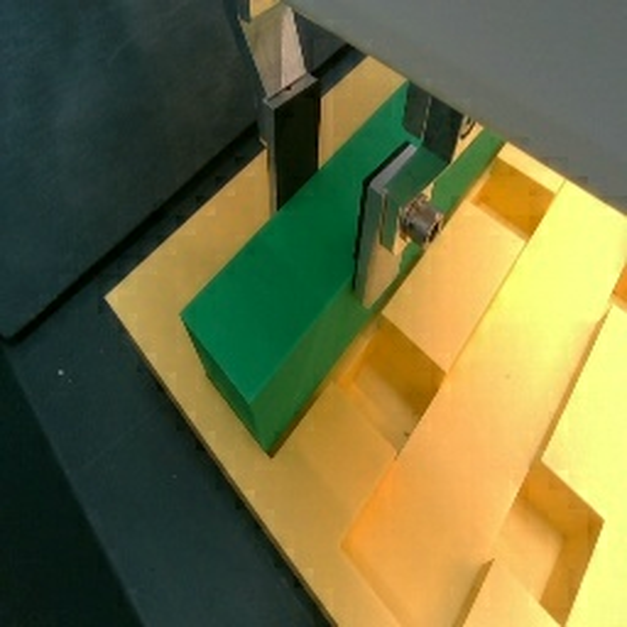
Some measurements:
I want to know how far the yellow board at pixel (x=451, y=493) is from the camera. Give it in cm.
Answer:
Around 14.3 centimetres
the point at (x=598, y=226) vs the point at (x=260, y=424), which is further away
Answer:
The point at (x=598, y=226)
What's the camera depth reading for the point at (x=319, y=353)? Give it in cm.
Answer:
Around 14.1 centimetres
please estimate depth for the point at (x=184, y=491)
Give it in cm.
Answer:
Around 19.0 centimetres
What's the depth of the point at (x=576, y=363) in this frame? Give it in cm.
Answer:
Around 16.3 centimetres
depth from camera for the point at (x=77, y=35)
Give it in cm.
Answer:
Around 23.5 centimetres
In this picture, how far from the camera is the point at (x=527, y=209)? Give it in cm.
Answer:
Around 20.6 centimetres
